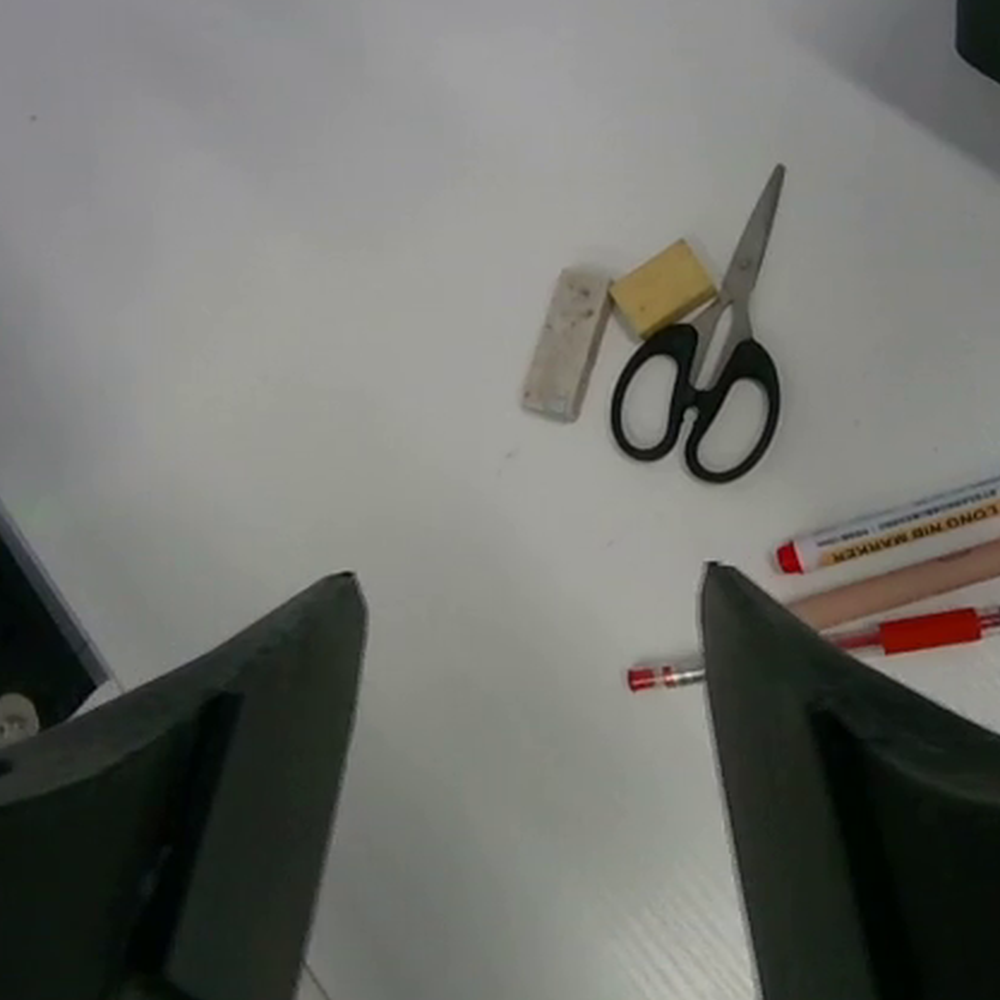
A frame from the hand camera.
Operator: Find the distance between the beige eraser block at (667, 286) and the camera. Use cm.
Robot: Close to 33.2 cm.
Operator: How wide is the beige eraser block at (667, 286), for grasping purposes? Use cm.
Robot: Best guess: 3.3 cm.
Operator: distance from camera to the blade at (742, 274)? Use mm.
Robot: Somewhere near 333 mm.
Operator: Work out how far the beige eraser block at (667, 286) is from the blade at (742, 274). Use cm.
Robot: Straight line: 2.7 cm.
